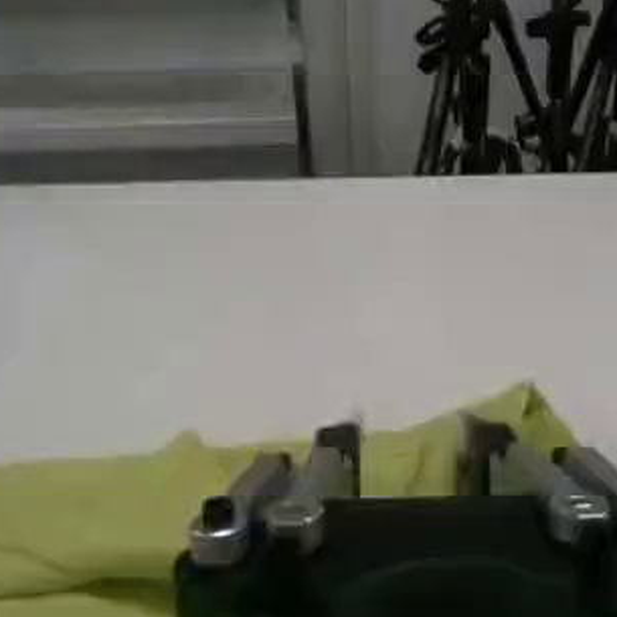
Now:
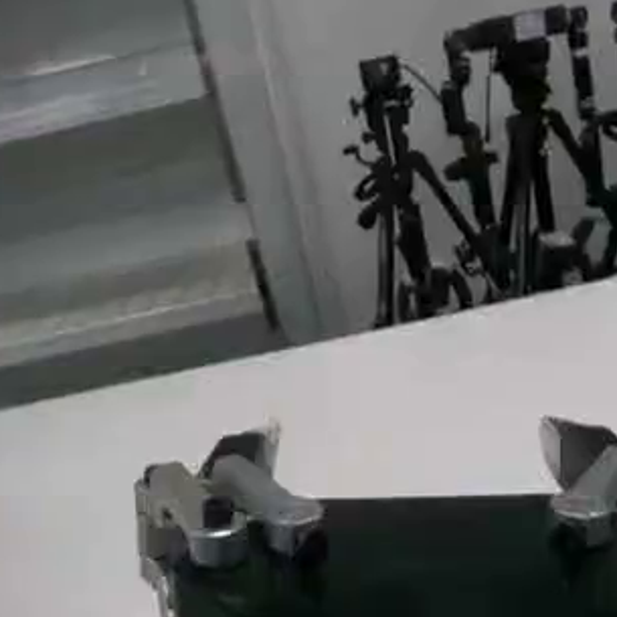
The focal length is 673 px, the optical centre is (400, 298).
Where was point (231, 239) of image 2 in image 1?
[276, 60]
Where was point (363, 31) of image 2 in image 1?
out of view
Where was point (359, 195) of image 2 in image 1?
[420, 38]
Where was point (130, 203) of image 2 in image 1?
out of view
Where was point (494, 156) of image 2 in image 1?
[585, 18]
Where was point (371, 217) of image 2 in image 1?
[433, 60]
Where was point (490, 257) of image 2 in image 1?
[553, 136]
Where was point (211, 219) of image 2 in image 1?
[257, 34]
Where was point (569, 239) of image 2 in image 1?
out of view
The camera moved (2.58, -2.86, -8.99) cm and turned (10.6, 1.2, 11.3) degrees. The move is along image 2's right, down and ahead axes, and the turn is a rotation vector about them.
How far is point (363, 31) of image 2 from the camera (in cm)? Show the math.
Match in image 1: out of view, so can't triangulate
Estimated depth ≈ 156.1 cm
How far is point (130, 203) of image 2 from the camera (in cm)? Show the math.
Match in image 1: out of view, so can't triangulate
Estimated depth ≈ 145.1 cm
